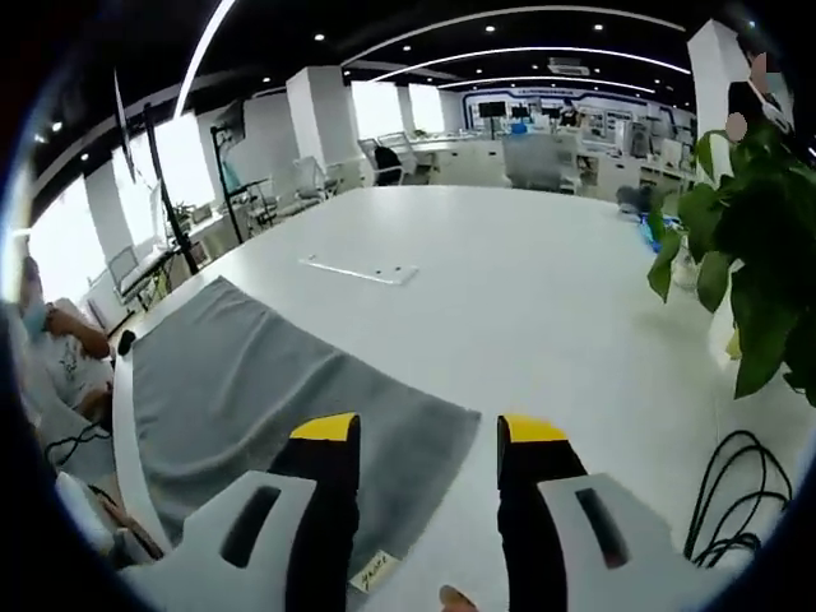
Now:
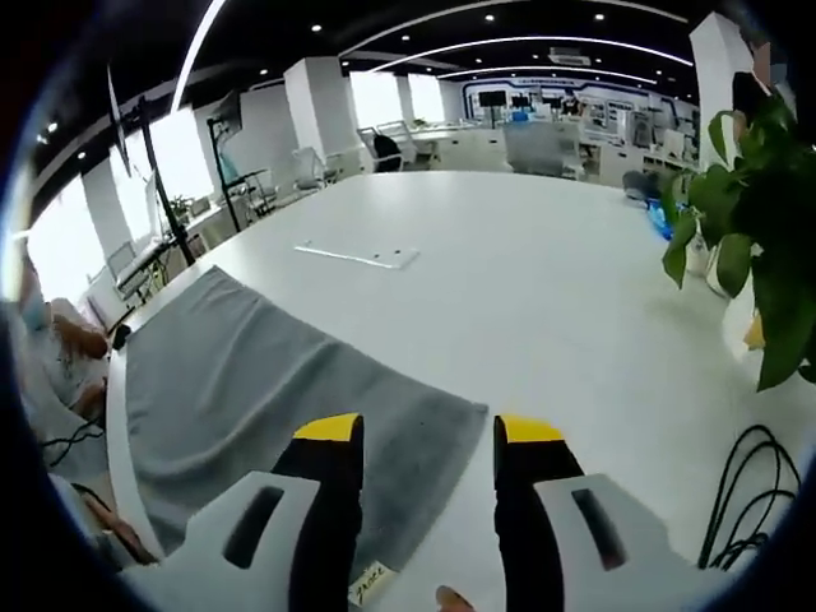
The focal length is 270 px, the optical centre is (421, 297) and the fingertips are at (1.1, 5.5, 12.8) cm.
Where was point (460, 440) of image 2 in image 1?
[456, 443]
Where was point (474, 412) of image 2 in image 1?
[469, 418]
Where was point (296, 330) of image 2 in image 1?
[304, 342]
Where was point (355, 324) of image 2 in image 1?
[358, 337]
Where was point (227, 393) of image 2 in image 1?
[238, 400]
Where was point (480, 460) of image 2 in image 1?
[473, 463]
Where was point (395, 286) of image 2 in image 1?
[396, 301]
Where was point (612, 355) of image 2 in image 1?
[598, 366]
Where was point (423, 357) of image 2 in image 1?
[422, 368]
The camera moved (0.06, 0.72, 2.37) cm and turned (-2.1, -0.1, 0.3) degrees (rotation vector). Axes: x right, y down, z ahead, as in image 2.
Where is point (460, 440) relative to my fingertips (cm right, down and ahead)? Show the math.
Same point in image 1: (456, 443)
Lens distortion: too large to triangulate
Estimated depth ≈ 17.5 cm
Right of the camera ≈ 2.8 cm
Down from the camera ≈ 10.4 cm
Offset = (right, down, depth) − fingertips = (2.8, 10.4, 17.5) − (1.1, 5.5, 12.8) = (1.7, 4.9, 4.7) cm
Is that point where the fingertips would close? no
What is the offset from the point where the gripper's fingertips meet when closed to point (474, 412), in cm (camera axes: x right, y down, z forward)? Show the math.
Same point in image 1: (469, 418)
Lens distortion: small
Corrected for the turn = (469, 418) rotated by (2.1, 0.1, -0.3) degrees = (469, 406)
Shift in y = 406 − 412 = -6 px, too small to triangulate
Estimated depth ≈ 19.1 cm
Right of the camera ≈ 4.1 cm
Down from the camera ≈ 8.8 cm
Offset = (right, down, depth) − fingertips = (4.1, 8.8, 19.1) − (1.1, 5.5, 12.8) = (3.0, 3.3, 6.3) cm
Is that point where the fingertips would close? no
